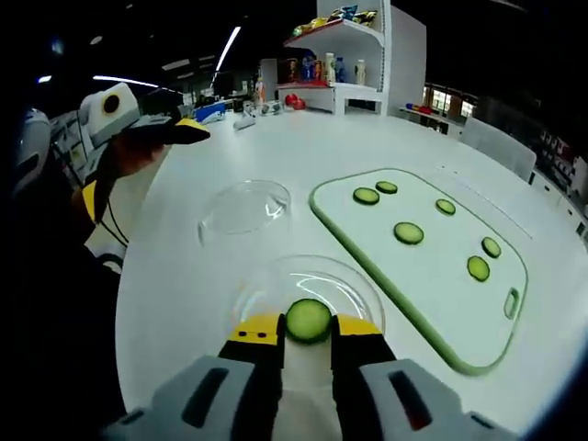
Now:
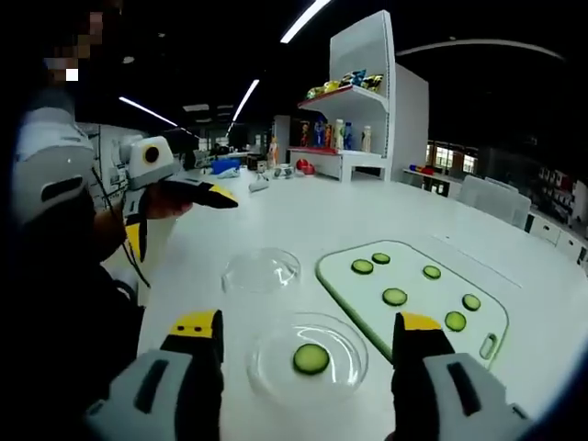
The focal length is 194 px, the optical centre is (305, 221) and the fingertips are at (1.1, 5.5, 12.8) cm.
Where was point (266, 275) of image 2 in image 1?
[251, 211]
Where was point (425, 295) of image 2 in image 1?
[442, 234]
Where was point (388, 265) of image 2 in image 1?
[395, 195]
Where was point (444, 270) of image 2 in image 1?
[458, 206]
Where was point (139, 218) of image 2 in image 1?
[104, 177]
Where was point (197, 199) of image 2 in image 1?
[166, 140]
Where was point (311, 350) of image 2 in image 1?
[309, 308]
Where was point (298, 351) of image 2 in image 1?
[291, 309]
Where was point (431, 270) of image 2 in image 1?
[445, 204]
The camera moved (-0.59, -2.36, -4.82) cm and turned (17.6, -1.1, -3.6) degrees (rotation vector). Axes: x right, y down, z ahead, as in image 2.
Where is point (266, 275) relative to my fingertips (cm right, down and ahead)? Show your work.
Same point in image 1: (251, 211)
Lens distortion: small
Without the rotation = (251, 211) rotated by (-17.6, 1.1, 3.6) degrees = (252, 268)
Shift in x = 252 - 266 = -14 px
Pixels from centre = 252 - 305 = -53 px
Depth = (focal length * move right - pixels from centre * move ahead) / shift = (194 * (-0.59) - (-53) * (-4.82)) / (-14) = (-114.46 - 255.46) / (-14) = -369.92 / (-14) = 26.4 cm
Right of the camera ≈ -5.5 cm
Down from the camera ≈ 7.7 cm
From the fingertips = (right, down, depth) - fingertips = (-5.5, 7.7, 26.4) - (1.1, 5.5, 12.8) = (-6.6, 2.2, 13.6) cm
If I closed now, would that point be between the fingertips? no
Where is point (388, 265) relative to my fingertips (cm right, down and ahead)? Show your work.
Same point in image 1: (395, 195)
Lens distortion: small
Without the rotation = (395, 195) rotated by (-17.6, 1.1, 3.6) degrees = (400, 261)
Shift in x = 400 - 388 = 12 px
Pixels from centre = 400 - 305 = 95 px
Depth = (focal length * move right - pixels from centre * move ahead) / shift = (194 * (-0.59) - 95 * (-4.82)) / 12 = (-114.46 - (-457.9)) / 12 = 343.44 / 12 = 28.6 cm
Right of the camera ≈ 13.3 cm
Down from the camera ≈ 7.0 cm
From the fingertips = (right, down, depth) - fingertips = (13.3, 7.0, 28.6) - (1.1, 5.5, 12.8) = (12.2, 1.5, 15.8) cm
If I closed now, would that point be between the fingertips? no
